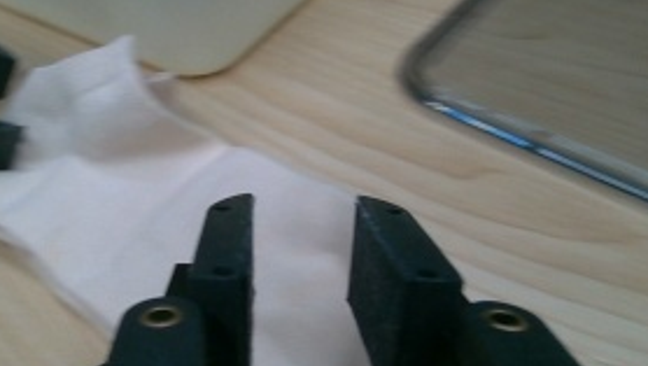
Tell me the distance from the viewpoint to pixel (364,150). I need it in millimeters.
Approximately 207 millimeters.
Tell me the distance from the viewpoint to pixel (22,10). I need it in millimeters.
Approximately 261 millimeters.
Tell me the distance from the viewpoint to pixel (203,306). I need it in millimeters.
Approximately 74 millimeters.
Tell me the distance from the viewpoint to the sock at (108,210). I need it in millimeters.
Approximately 175 millimeters.
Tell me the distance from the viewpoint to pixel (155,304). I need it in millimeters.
Approximately 71 millimeters.
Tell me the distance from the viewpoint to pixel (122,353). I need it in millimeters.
Approximately 60 millimeters.
